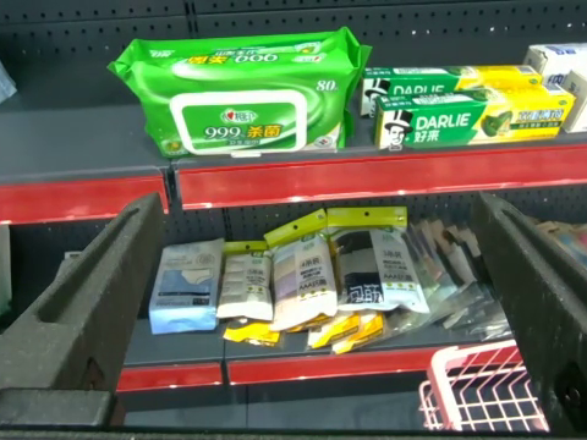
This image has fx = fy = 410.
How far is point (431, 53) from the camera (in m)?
0.576
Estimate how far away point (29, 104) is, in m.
0.505
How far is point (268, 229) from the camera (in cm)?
83.9
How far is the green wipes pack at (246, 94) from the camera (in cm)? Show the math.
Real span ≈ 17.8 cm
Edge pixels: (140, 101), (354, 88)
Span in pixels = √((354 - 140)² + (101 - 88)²) = 214 px
Distance from the camera = focal length · real span / span in pixels = 410 · 17.8 / 214 = 34.1 cm
